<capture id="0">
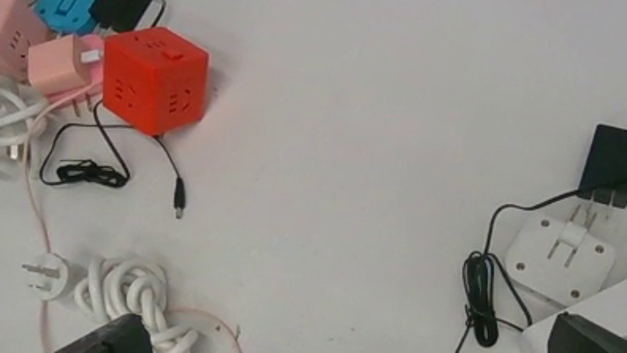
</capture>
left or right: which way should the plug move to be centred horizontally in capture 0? right
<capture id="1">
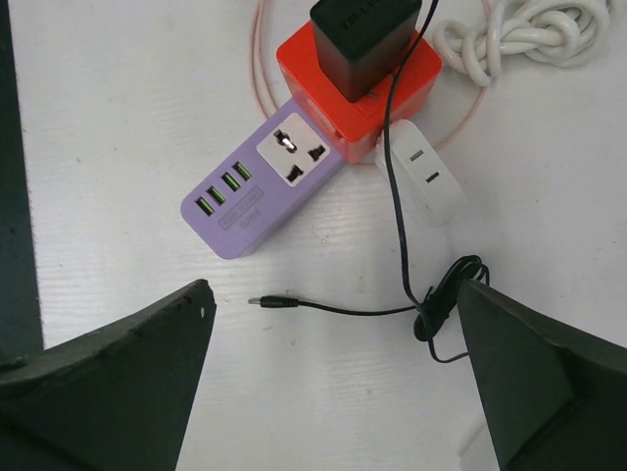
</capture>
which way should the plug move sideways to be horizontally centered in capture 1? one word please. left
